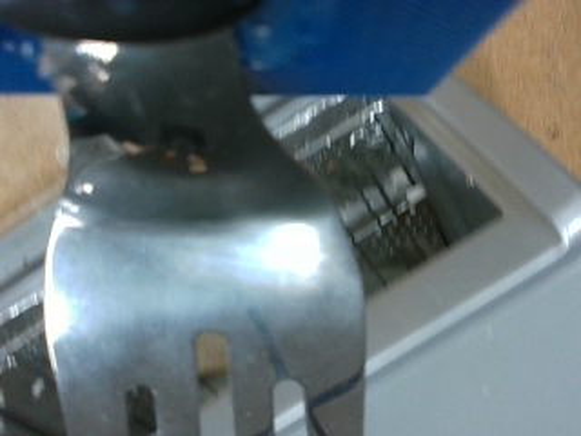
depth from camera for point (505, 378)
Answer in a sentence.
Point (505, 378) sits about 22.5 cm away.

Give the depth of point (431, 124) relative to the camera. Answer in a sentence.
Its depth is about 24.5 cm.

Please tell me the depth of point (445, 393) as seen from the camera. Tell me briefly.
Estimated at 21.9 cm.

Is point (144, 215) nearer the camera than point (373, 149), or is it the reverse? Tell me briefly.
Point (144, 215), it seems.

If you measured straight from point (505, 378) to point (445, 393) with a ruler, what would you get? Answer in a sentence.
It's about 2.6 cm.

